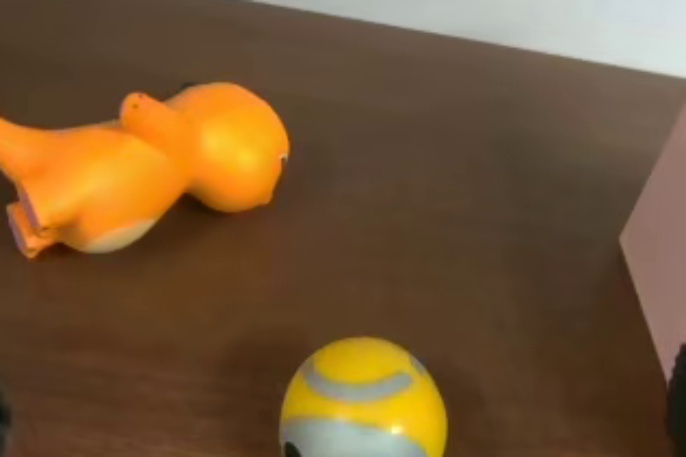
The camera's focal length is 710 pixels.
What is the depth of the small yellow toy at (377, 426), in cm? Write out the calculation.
Real size ~ 5.6 cm
Endpoints: (280, 426), (446, 426)
Size in the image = 446 - 280 = 166 px
Distance = focal length * real size / size in the image = 710 * 5.6 / 166 = 24.0 cm
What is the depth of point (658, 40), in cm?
61.4
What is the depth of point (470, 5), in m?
0.61
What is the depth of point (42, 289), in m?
0.31
